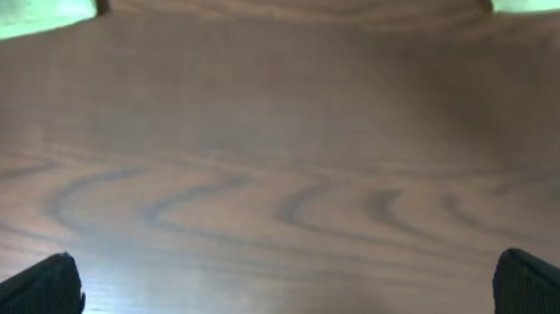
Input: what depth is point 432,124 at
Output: 46.1 cm or so.
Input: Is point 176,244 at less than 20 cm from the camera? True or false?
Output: false
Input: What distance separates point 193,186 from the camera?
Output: Approximately 44.0 cm.
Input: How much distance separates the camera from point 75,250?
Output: I'd say 42.5 cm.
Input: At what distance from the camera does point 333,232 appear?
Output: Roughly 43.7 cm from the viewpoint.
